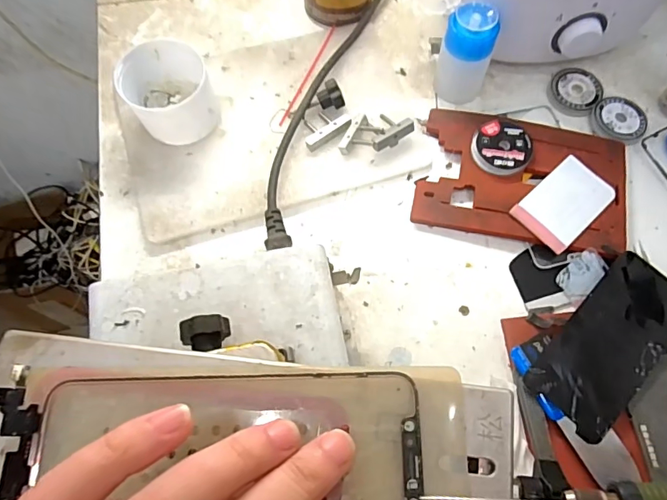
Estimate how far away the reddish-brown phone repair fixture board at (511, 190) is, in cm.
38.7
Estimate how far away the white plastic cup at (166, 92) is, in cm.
37.7
